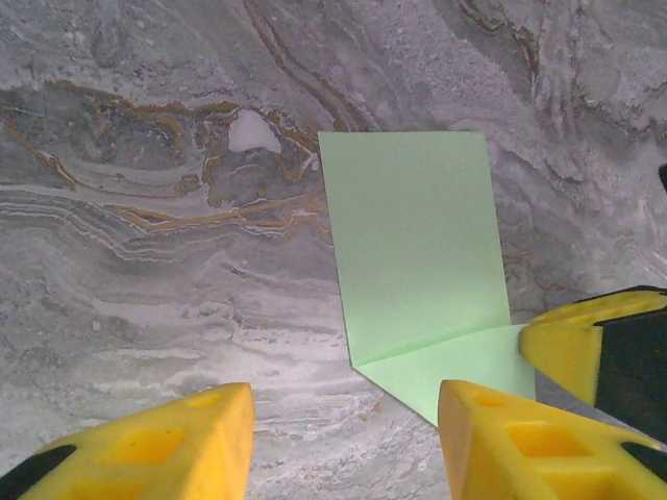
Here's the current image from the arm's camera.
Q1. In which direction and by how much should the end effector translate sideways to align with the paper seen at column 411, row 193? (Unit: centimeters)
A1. Right by 3.3 cm

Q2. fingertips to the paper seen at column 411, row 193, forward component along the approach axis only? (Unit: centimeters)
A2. 12.5 cm

